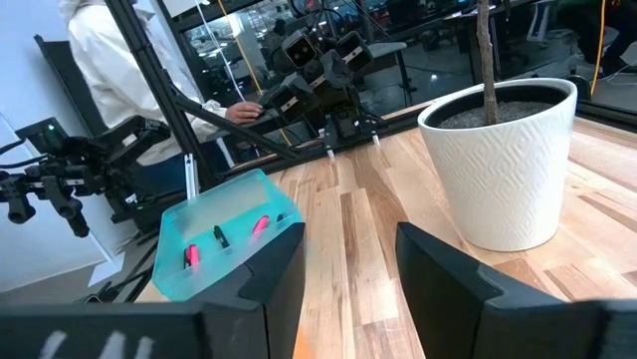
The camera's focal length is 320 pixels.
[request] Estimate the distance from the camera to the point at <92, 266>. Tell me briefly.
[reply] 300.8cm.
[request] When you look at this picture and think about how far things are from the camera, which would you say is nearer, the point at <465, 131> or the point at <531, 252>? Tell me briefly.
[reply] The point at <465, 131>, I think.
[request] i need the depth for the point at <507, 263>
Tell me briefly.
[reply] Roughly 30.5cm.
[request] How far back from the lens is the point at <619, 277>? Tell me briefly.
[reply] 25.6cm.
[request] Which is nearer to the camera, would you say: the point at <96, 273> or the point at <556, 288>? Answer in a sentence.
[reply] The point at <556, 288> is closer to the camera.
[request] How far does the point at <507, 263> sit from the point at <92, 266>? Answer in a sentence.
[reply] It's about 366.6cm.
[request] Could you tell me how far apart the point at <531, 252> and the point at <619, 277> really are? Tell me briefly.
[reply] Just about 6.4cm.
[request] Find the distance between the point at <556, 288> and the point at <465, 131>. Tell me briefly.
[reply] About 15.2cm, straight-line.
